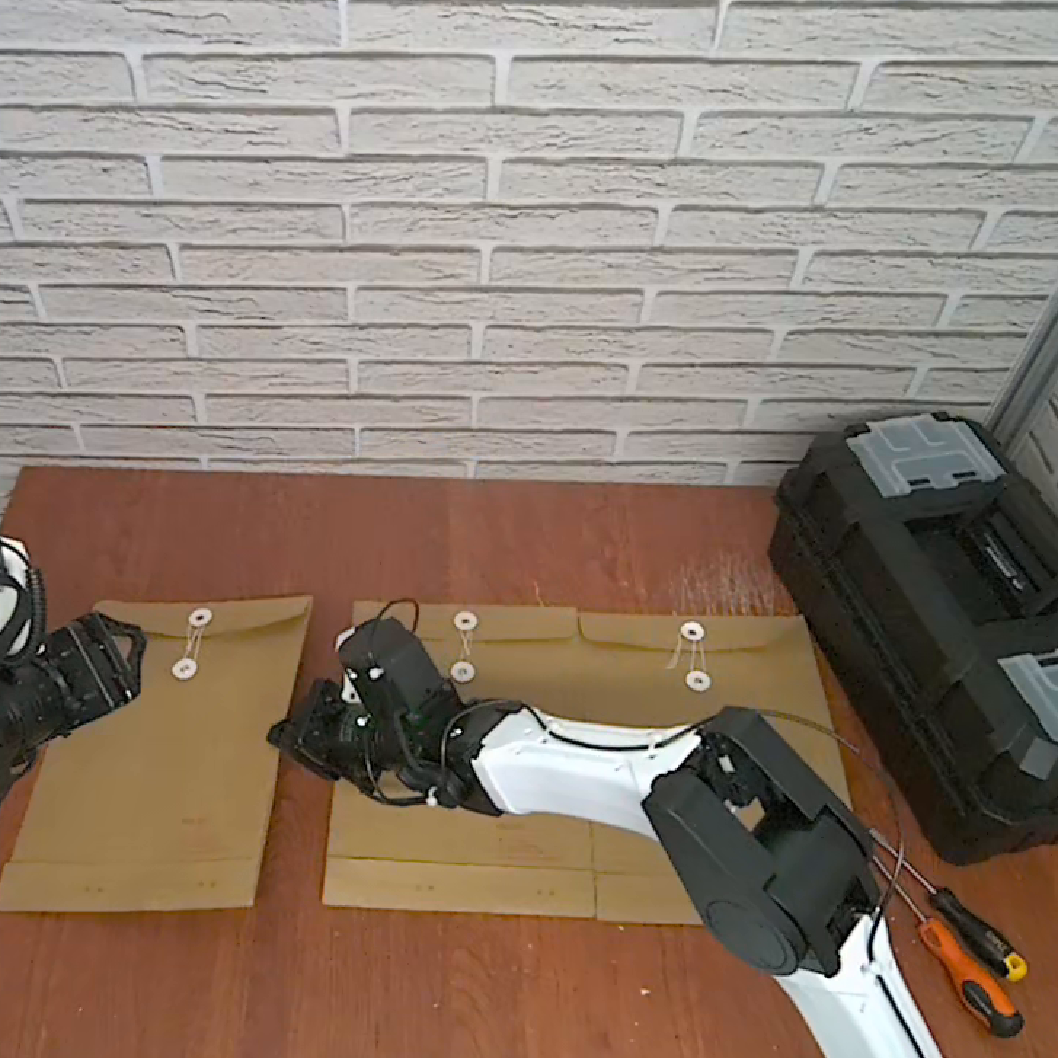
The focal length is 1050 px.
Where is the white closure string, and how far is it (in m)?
(690, 633), 1.096 m
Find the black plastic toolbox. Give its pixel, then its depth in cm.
(927, 578), 93.9 cm
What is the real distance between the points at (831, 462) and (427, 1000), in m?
0.629
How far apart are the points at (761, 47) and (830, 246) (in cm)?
22.0
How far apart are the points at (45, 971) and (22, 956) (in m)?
0.033
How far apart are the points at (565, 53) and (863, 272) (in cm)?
38.8
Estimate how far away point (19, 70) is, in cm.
90.4
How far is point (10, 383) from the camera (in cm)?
116.5
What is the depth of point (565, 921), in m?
0.908
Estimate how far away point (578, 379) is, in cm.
116.1
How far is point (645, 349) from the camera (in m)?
1.135
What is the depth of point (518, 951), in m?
0.894
